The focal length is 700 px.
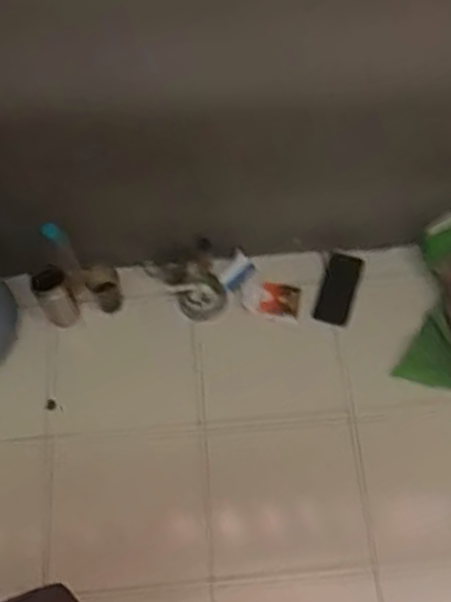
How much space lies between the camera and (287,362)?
1.402 metres

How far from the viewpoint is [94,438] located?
1359mm

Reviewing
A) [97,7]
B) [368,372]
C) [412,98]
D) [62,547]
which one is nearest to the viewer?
[97,7]

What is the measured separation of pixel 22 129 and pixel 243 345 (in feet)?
1.871

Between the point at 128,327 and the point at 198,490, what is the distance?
1.220 feet

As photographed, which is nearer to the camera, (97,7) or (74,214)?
(97,7)

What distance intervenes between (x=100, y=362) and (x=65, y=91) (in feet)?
1.772

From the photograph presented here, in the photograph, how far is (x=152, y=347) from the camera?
1.433 metres

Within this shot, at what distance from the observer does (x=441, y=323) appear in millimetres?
1381

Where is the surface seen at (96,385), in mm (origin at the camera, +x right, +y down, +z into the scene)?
(-259, 171, 1411)

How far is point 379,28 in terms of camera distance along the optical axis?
1.053m

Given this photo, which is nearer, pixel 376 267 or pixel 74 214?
pixel 74 214

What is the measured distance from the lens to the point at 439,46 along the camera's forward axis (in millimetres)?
1076

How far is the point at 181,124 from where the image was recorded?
1197 mm

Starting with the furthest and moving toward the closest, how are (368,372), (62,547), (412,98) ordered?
(368,372) → (62,547) → (412,98)

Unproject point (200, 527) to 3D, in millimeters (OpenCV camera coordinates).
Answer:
(-47, 417, 1266)

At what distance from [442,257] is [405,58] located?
470 mm

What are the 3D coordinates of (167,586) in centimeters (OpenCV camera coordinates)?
(-10.4, 51.1, 122.1)

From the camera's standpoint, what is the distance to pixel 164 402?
4.515 ft

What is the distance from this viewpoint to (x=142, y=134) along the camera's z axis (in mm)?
1212

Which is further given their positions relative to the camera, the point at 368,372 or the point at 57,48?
the point at 368,372

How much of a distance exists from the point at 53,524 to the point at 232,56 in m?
0.866

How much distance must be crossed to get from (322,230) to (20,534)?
0.826m
